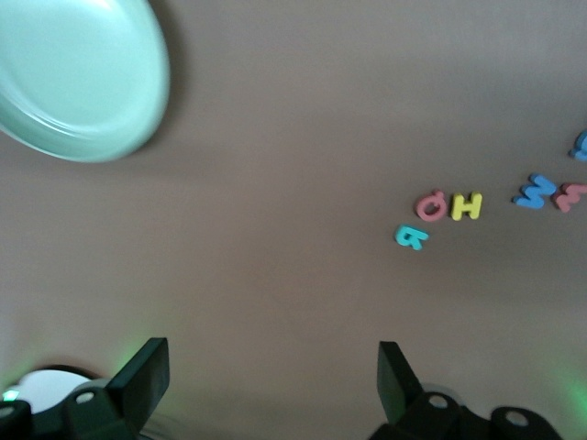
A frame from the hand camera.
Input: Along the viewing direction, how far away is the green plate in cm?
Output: about 33.6cm
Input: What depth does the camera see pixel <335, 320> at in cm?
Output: about 50.3cm
